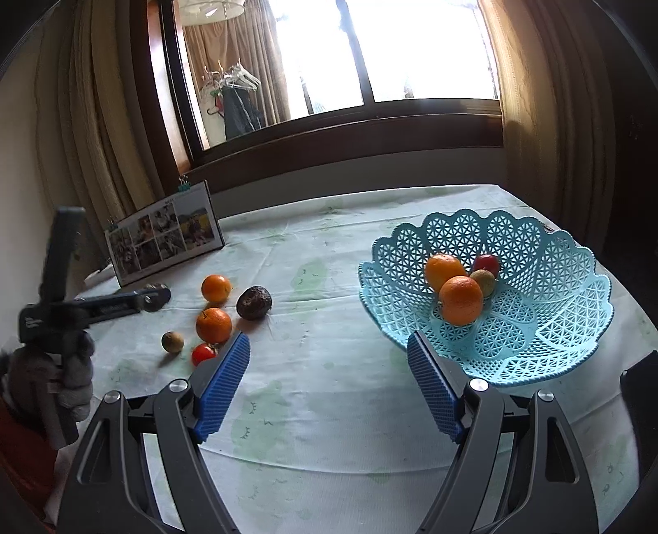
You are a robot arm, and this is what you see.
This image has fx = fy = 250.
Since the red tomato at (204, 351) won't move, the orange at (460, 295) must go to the left in the image to meet it.
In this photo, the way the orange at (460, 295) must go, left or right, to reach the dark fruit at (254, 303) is left.
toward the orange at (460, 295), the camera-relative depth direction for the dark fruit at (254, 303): closer
